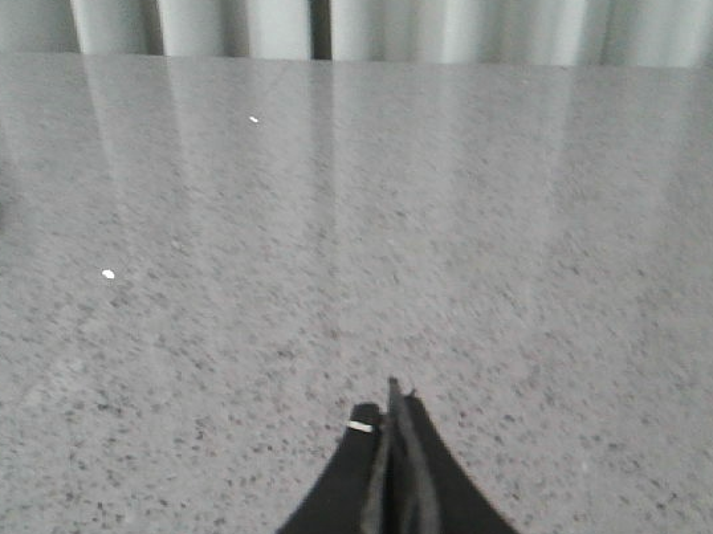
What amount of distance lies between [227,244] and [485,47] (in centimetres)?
45.7

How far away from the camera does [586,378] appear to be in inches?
9.29

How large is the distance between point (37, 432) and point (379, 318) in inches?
5.07

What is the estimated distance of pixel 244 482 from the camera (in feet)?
0.64

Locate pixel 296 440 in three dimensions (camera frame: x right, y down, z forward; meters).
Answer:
(-0.019, 0.056, 0.211)

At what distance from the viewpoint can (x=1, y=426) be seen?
0.22 meters

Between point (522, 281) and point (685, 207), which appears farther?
point (685, 207)

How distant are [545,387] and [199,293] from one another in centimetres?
15.0

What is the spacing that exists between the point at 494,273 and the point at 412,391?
0.09 meters

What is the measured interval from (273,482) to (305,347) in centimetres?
6.6

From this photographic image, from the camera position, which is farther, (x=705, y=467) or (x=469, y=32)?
(x=469, y=32)

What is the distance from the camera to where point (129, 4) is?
685 millimetres

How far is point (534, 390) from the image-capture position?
0.23m

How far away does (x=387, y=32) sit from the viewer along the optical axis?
67.9cm

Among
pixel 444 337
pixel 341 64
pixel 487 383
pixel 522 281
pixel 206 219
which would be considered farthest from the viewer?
pixel 341 64

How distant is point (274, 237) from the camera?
0.33 meters

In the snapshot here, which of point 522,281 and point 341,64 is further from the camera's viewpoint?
point 341,64

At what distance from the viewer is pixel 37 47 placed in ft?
2.34

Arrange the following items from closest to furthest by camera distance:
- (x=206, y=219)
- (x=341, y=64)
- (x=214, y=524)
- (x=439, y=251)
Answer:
(x=214, y=524)
(x=439, y=251)
(x=206, y=219)
(x=341, y=64)

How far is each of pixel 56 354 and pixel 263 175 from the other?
0.607ft

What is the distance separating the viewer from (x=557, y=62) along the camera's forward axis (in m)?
0.67

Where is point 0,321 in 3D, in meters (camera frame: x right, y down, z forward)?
(-0.143, 0.022, 0.271)

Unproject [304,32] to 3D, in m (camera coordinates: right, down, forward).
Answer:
(-0.053, -0.238, 0.670)
